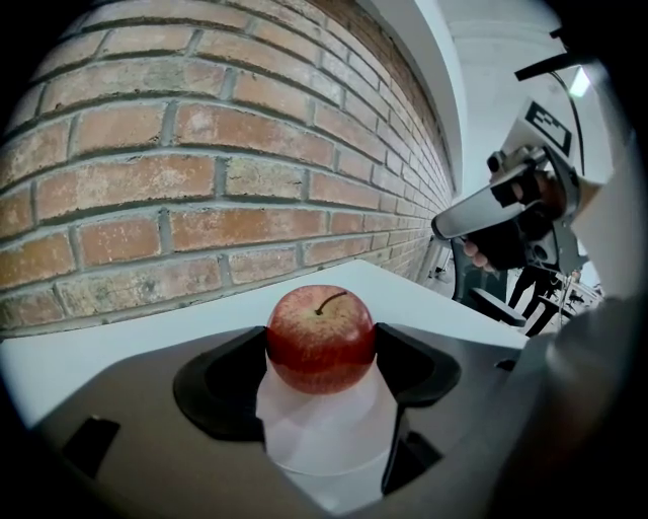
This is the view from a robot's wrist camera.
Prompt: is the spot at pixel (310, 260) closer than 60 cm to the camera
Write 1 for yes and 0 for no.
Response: 1

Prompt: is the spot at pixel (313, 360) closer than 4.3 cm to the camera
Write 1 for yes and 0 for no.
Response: 0

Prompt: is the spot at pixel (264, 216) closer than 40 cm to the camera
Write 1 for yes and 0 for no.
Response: 1

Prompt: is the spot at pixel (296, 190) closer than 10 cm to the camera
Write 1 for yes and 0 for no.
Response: 0

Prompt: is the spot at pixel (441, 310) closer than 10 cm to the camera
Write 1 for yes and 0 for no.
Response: 0

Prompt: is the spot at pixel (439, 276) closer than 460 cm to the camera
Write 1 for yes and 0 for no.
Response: 1

